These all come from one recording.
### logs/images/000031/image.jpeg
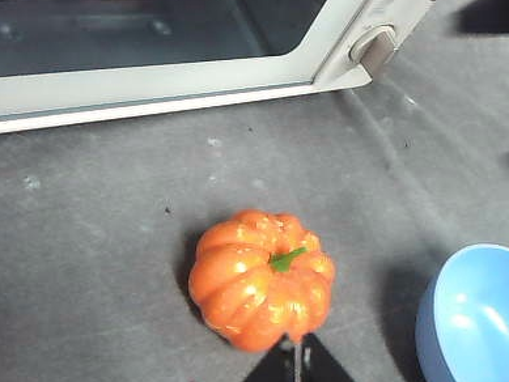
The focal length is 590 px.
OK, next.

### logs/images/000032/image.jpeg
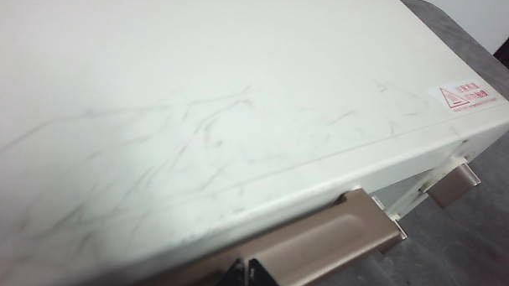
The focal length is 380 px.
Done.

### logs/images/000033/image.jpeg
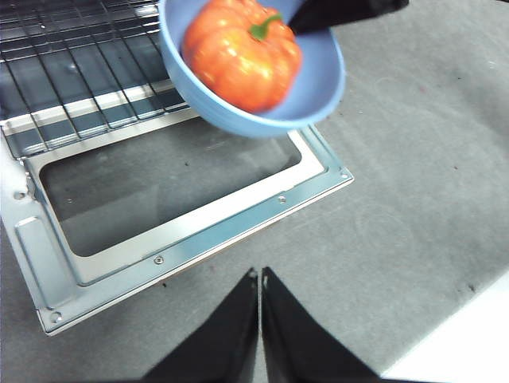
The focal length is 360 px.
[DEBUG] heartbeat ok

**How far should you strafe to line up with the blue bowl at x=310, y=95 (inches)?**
right 1.5 inches

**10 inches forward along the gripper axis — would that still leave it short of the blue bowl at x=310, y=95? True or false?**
false

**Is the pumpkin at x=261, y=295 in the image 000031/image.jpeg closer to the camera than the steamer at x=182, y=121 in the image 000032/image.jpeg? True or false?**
false

